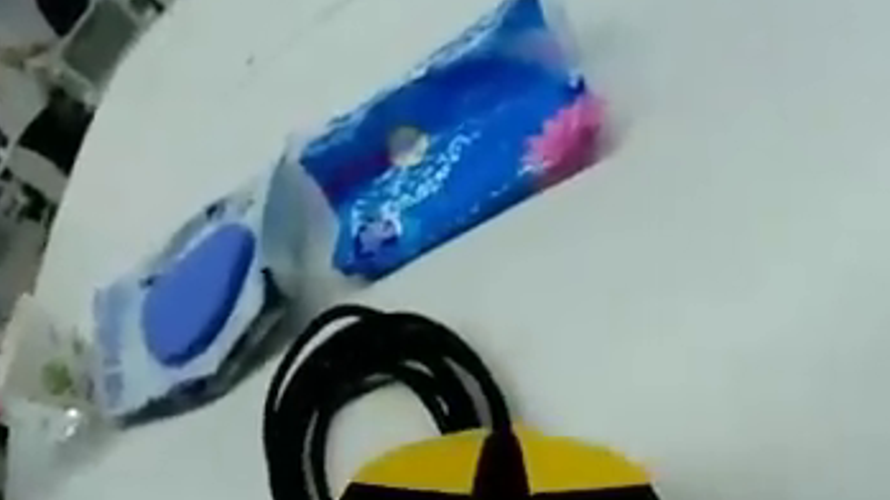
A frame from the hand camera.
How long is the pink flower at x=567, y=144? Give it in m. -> Best guess, 0.035 meters.
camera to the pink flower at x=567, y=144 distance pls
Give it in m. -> I'd say 0.201 meters.
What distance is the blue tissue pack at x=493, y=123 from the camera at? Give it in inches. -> I'd say 8.9 inches.
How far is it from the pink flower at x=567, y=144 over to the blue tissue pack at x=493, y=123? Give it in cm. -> Roughly 3.9 centimeters in a straight line.
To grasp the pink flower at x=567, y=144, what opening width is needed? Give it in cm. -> I'd say 2.4 centimeters.
